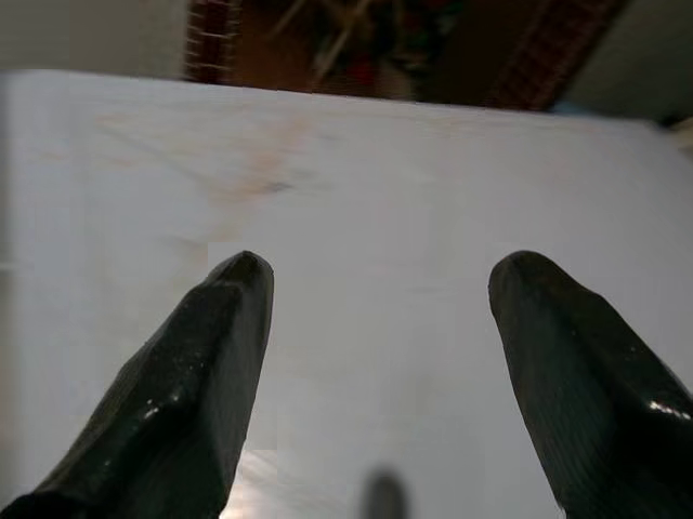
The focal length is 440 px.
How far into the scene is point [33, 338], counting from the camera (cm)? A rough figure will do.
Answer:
Roughly 15 centimetres from the viewpoint.
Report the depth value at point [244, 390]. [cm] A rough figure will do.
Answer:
That's 8 centimetres.
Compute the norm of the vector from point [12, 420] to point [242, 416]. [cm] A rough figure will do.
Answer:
10 centimetres
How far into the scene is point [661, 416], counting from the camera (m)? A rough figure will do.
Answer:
Approximately 0.06 metres.
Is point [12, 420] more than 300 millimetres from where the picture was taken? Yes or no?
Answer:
No.
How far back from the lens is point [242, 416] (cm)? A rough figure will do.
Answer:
About 8 centimetres.
